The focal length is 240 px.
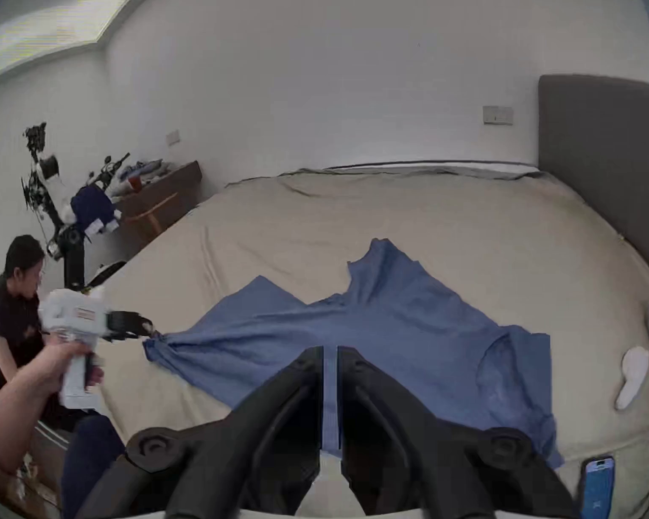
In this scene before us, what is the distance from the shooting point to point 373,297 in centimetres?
46.7

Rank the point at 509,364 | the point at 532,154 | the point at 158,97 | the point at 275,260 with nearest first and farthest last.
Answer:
the point at 509,364 < the point at 275,260 < the point at 532,154 < the point at 158,97

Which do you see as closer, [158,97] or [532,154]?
[532,154]

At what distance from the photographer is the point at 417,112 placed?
3.234 feet

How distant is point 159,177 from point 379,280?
1647mm

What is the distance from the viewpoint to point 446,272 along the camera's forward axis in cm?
47.9

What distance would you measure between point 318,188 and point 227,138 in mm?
846

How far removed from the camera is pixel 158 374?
0.390 meters

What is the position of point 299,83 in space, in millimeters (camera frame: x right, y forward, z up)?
(-137, 1063, 939)

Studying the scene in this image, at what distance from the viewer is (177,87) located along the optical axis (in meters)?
1.231

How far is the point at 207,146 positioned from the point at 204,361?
159.3 centimetres

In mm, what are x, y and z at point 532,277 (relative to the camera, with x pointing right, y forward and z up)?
(445, 393, -44)

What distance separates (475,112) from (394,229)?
85.2 centimetres

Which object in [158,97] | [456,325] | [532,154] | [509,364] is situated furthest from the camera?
[158,97]

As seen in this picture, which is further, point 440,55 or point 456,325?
point 440,55

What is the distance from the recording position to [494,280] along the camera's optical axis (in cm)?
42.2

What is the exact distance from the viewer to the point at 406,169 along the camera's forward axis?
3.483 feet

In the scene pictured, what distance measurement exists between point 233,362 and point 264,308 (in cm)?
14.2

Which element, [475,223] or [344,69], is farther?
[344,69]

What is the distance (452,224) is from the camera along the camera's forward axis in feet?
2.030

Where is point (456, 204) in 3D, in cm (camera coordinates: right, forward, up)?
(43.0, 70.0, 17.7)

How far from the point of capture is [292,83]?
42.25 inches

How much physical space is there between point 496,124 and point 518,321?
42.11 inches
